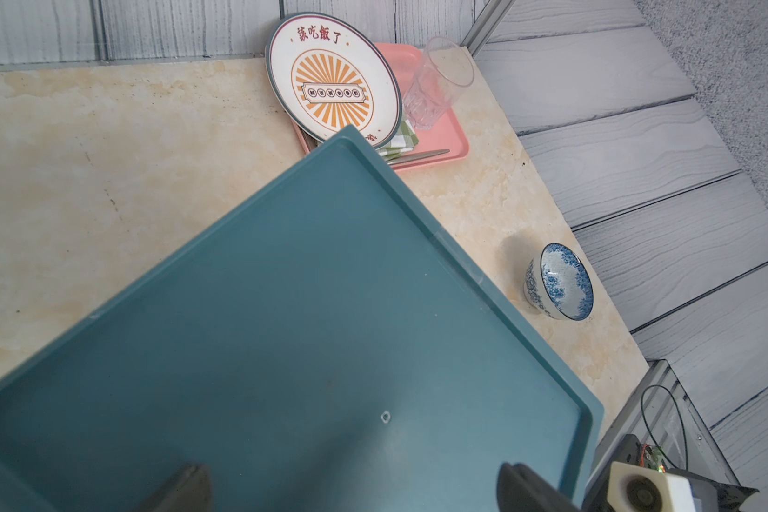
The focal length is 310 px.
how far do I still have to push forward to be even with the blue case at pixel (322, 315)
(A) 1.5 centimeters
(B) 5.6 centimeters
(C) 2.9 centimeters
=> (B)
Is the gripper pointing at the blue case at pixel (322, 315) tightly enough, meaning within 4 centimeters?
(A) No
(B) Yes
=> (B)
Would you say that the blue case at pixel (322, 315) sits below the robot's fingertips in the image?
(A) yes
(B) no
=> (B)
